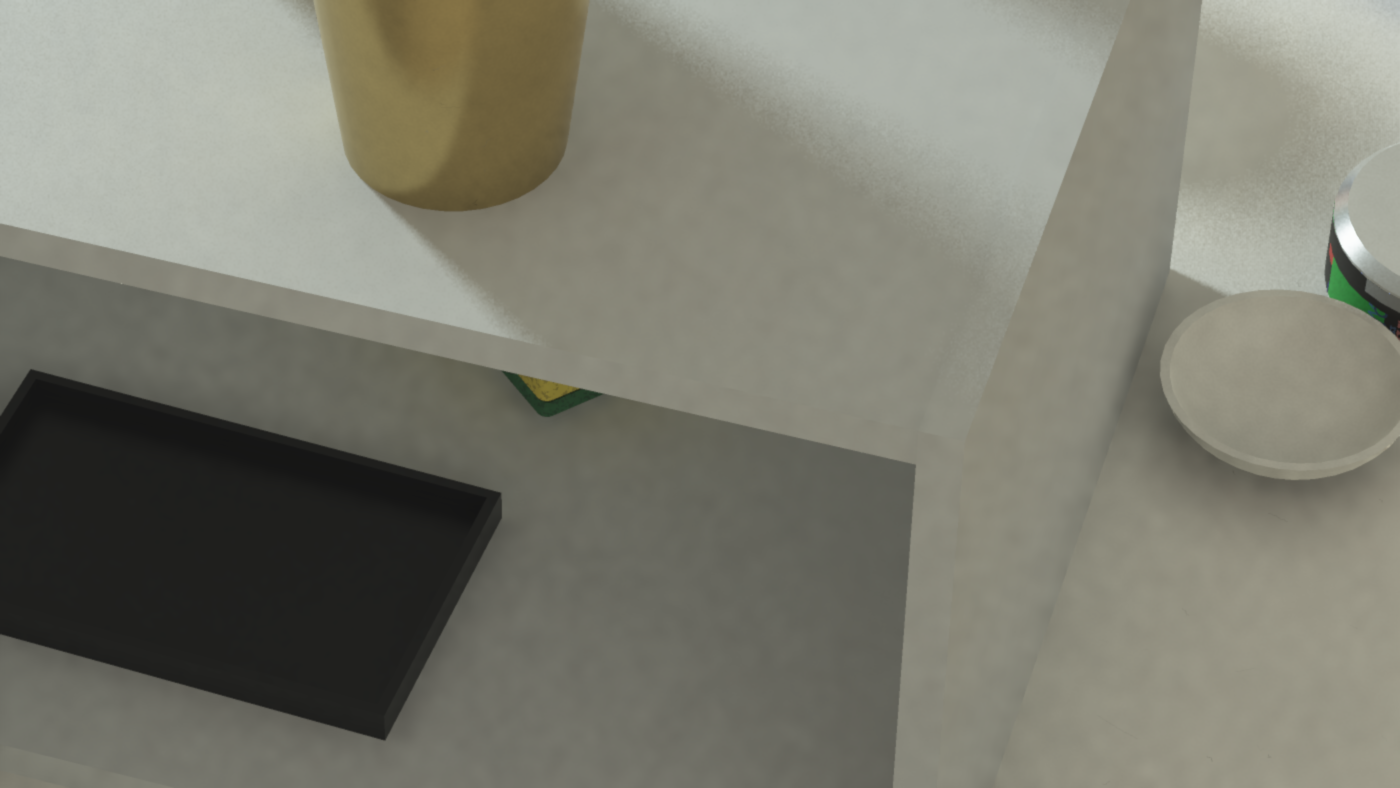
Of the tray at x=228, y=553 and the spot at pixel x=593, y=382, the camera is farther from the tray at x=228, y=553.
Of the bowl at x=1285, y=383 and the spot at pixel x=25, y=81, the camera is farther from the bowl at x=1285, y=383.
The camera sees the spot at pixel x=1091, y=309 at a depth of 135 cm.
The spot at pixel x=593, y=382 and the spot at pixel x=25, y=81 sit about 18 cm from each other.
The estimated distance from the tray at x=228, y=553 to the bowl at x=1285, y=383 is 34 cm.
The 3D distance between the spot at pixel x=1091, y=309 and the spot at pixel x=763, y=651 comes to 14 cm.
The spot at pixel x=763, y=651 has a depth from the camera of 139 cm.
